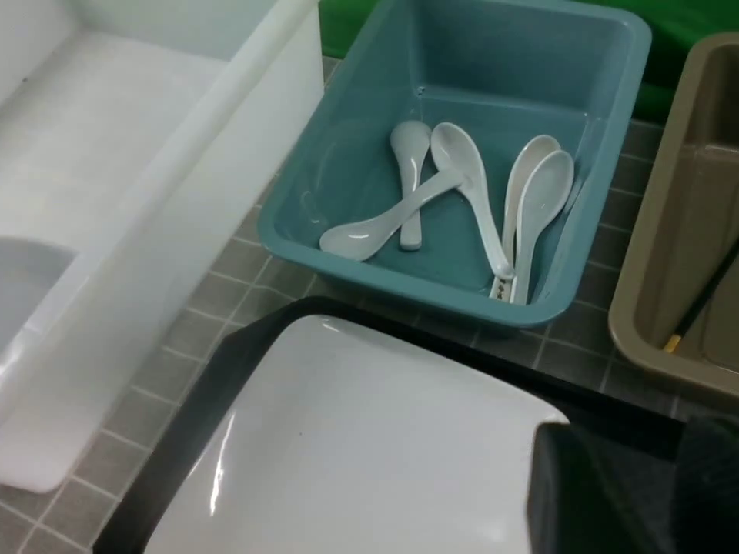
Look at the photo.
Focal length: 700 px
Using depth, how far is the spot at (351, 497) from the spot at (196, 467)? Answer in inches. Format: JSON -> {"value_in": 4.5}
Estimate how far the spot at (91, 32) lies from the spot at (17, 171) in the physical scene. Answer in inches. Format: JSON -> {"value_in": 7.9}
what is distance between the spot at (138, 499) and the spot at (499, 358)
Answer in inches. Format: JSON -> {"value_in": 10.9}
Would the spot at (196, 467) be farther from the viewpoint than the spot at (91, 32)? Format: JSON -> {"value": false}
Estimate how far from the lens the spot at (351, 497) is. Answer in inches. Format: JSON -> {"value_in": 18.9}
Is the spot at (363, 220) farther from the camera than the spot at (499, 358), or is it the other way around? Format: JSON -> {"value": "spot at (363, 220)"}
